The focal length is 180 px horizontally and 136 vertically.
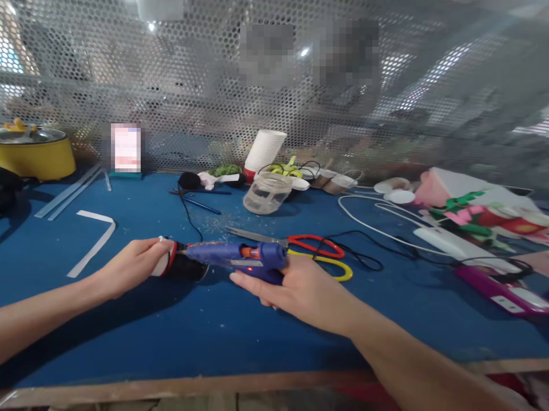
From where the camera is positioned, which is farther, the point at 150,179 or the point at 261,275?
the point at 150,179

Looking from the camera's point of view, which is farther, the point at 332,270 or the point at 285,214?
the point at 285,214

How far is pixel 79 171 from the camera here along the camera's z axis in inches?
13.68

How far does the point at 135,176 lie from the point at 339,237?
1.753 ft

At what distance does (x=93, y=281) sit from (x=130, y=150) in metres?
0.445

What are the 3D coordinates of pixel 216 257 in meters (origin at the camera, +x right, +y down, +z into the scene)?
(-0.053, 0.069, 0.176)

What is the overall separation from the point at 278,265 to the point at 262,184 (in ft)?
0.932

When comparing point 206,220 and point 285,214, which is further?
point 285,214

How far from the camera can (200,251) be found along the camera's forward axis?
179 millimetres

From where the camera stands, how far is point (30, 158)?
0.692 feet

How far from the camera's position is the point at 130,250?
0.533 feet

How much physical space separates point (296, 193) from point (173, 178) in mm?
386

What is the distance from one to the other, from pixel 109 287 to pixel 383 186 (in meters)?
0.917

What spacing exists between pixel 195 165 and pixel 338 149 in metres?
0.643

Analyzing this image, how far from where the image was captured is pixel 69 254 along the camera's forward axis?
0.605 ft

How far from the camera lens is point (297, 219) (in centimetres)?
51.6

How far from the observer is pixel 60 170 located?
277 millimetres

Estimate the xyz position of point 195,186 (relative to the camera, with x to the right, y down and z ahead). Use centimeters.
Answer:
(-20.2, -7.2, 47.2)

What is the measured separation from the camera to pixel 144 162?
1.501 feet

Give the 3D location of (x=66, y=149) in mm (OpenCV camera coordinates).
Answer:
(-459, -182, 281)

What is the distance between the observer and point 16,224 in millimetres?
174
